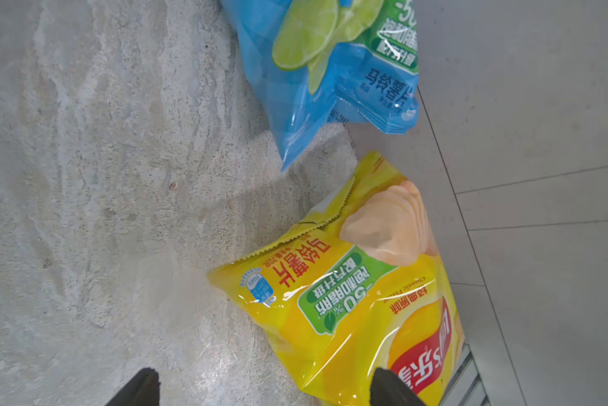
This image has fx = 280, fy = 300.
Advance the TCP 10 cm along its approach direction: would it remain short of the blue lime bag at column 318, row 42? Yes.
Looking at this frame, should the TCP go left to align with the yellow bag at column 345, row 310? No.
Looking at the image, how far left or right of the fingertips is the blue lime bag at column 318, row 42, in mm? I'd say 28 mm right.
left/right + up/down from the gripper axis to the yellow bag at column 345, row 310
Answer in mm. Move 46 mm right and 32 mm down.
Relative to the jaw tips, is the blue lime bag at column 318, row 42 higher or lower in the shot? The blue lime bag at column 318, row 42 is higher in the shot.
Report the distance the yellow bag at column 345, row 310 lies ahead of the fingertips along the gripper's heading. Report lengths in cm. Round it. I'd say 6 cm.
